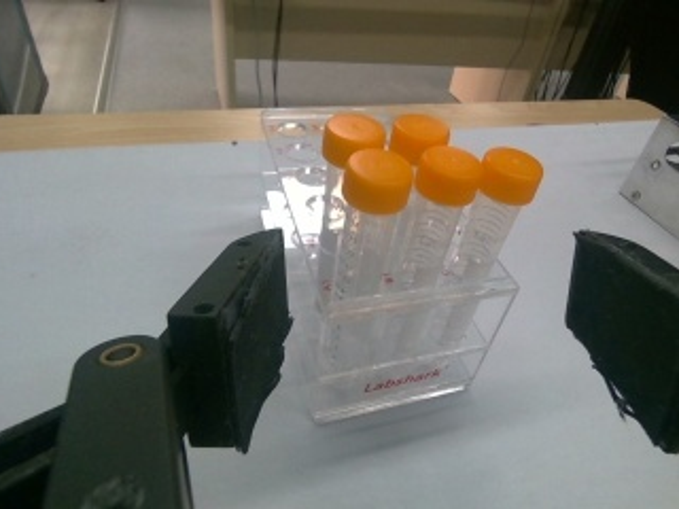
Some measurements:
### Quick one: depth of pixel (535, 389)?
225 mm

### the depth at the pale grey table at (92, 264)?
266 mm

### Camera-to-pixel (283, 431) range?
200 mm

